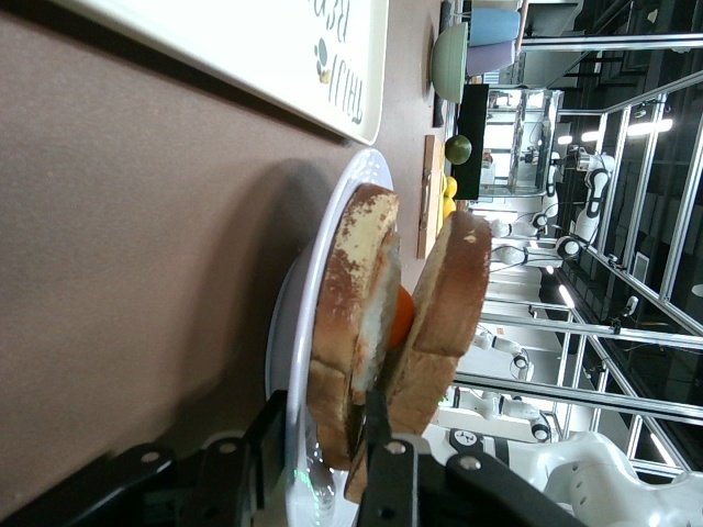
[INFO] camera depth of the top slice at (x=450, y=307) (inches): 6.5
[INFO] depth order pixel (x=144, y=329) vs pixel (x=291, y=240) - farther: pixel (x=291, y=240)
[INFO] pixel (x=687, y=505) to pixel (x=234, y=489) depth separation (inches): 19.9
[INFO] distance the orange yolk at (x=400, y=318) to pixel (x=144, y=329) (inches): 4.8
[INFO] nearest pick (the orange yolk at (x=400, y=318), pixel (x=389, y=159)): orange yolk at (x=400, y=318)
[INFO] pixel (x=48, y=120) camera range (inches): 3.4
